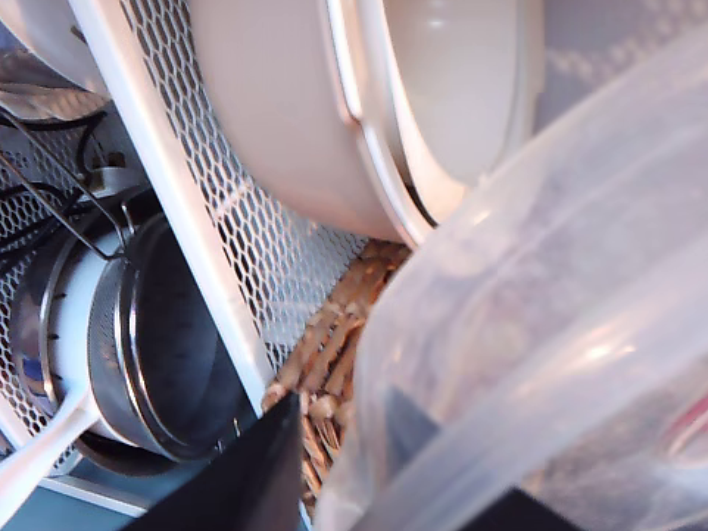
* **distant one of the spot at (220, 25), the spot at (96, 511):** the spot at (96, 511)
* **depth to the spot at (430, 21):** 40 centimeters
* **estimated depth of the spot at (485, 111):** 40 centimeters
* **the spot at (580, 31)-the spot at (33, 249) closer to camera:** the spot at (580, 31)
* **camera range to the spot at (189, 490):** 9 centimeters
